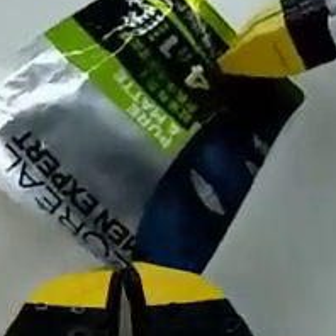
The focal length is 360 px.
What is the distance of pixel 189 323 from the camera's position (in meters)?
0.078

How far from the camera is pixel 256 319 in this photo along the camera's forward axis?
0.172 meters

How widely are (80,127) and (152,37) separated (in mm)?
65

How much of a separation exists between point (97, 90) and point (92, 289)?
75 millimetres

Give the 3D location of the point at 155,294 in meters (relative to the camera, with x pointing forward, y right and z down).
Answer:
(0.093, -0.003, 0.034)

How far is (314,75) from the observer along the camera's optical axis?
24.8 centimetres

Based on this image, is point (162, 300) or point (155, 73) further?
point (155, 73)

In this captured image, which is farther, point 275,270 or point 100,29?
point 275,270

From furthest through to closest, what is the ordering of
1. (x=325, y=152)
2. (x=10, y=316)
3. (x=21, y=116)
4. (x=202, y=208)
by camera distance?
(x=325, y=152) > (x=202, y=208) > (x=10, y=316) > (x=21, y=116)

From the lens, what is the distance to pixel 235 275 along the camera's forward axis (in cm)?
17.7

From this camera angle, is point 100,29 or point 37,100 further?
point 100,29

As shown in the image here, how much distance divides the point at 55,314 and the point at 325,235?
0.173m

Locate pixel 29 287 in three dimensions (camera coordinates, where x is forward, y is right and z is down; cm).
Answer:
(14.4, -5.9, 5.5)

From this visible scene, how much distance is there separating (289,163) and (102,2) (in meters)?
0.142

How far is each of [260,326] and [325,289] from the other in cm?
4.9

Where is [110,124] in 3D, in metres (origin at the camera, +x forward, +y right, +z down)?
(0.135, -0.022, -0.016)

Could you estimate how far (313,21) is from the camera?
131mm

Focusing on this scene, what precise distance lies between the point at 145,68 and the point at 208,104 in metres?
0.037

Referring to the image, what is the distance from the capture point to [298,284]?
18.6cm

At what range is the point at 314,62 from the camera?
14.2cm

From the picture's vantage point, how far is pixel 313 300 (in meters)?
0.185

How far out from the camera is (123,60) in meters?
0.148

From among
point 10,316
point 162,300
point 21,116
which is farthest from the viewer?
point 10,316
